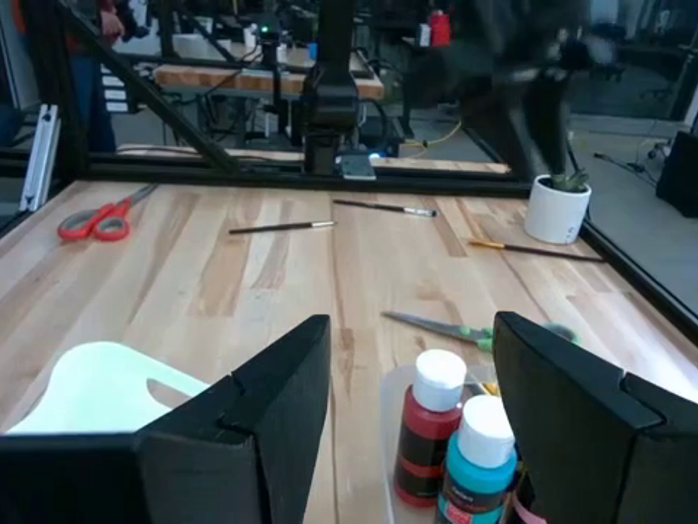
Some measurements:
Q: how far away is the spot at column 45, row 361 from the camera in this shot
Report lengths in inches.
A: Roughly 15.1 in.
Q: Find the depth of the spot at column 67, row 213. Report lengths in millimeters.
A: Around 615 mm.
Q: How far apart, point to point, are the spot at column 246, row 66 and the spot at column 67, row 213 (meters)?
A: 1.259 m
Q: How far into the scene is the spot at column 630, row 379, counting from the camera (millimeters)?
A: That's 71 mm.
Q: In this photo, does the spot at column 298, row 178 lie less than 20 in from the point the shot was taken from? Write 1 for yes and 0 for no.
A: 0
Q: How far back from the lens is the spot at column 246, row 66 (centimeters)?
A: The depth is 170.2 cm.
